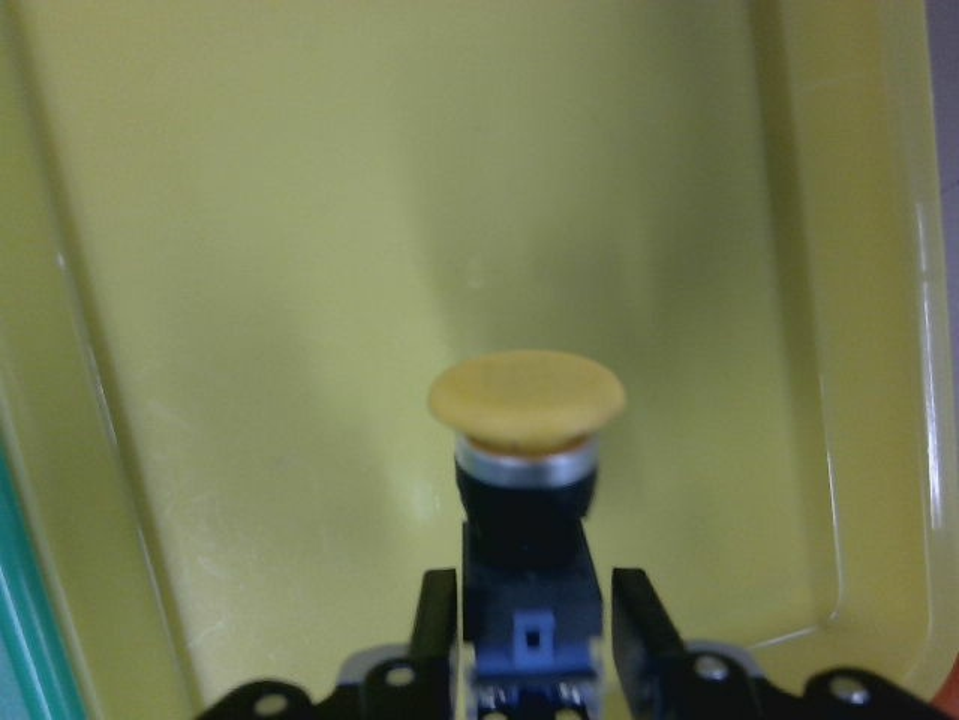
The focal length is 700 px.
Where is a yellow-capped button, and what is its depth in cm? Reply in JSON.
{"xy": [517, 401], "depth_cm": 14.6}
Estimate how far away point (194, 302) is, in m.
0.193
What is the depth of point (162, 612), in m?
0.200
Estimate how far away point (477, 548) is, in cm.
14.2
